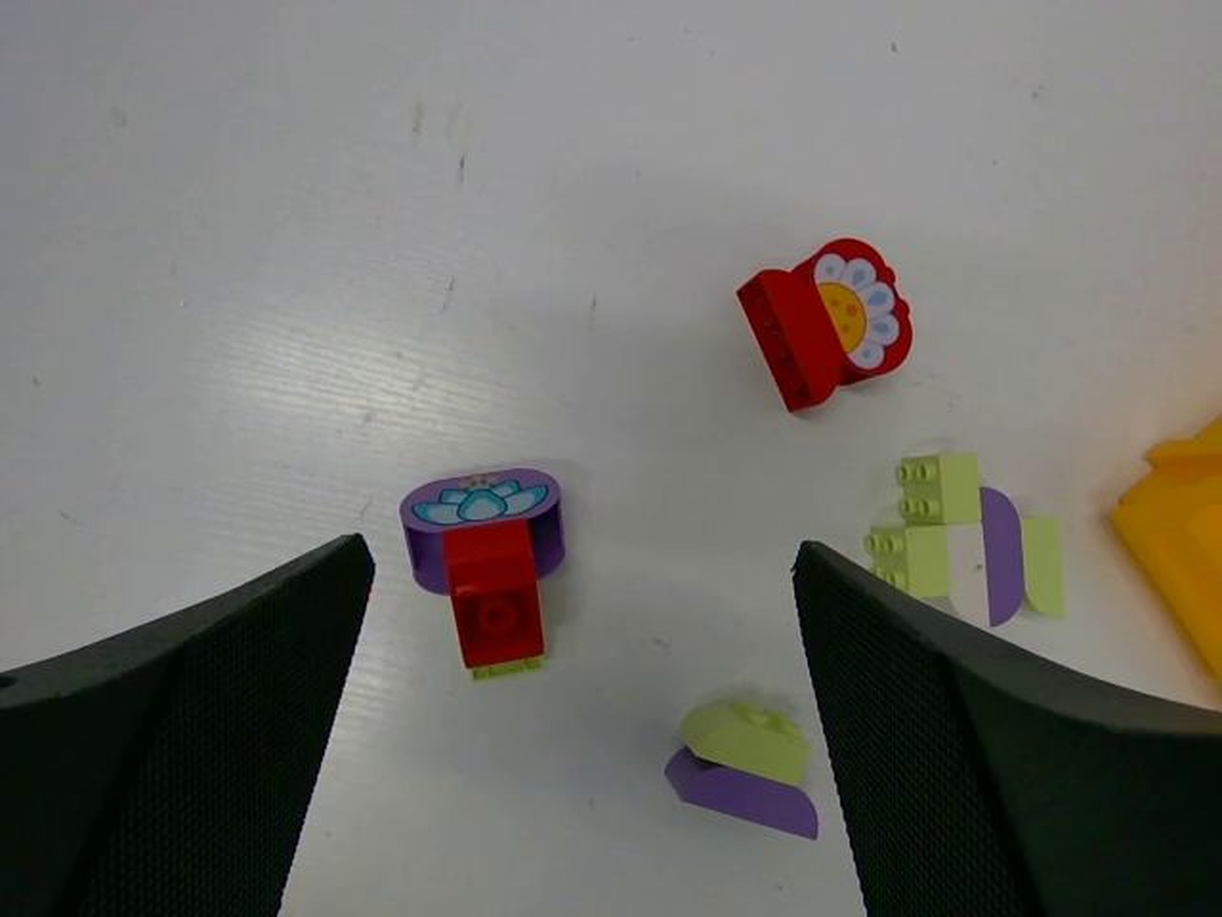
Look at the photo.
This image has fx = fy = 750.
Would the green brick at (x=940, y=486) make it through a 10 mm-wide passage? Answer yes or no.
no
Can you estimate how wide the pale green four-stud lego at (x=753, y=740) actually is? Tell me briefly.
Around 27 mm, I'd say.
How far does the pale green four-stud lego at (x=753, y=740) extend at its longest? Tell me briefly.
It's 55 mm long.
